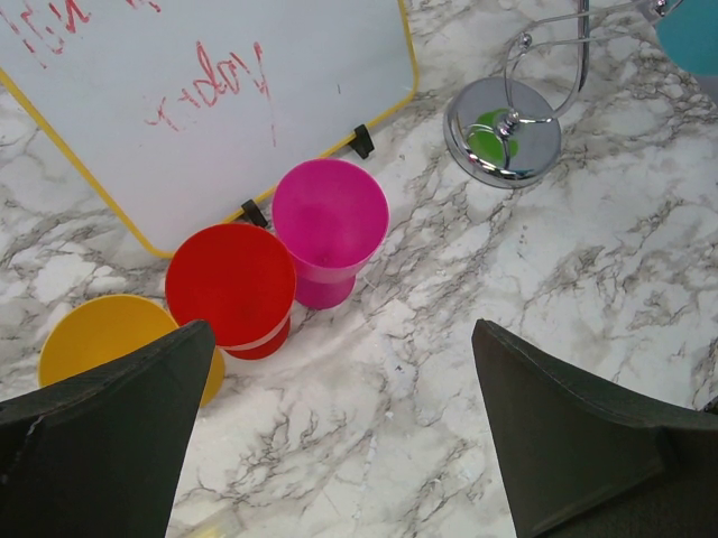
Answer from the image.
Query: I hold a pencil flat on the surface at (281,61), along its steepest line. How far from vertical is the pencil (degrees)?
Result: roughly 39°
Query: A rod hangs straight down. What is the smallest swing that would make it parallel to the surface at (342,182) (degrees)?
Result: roughly 8°
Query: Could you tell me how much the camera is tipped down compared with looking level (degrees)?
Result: roughly 72°
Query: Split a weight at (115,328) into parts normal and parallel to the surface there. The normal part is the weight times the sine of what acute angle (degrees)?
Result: roughly 14°
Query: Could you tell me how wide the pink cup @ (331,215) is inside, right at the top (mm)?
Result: roughly 78 mm
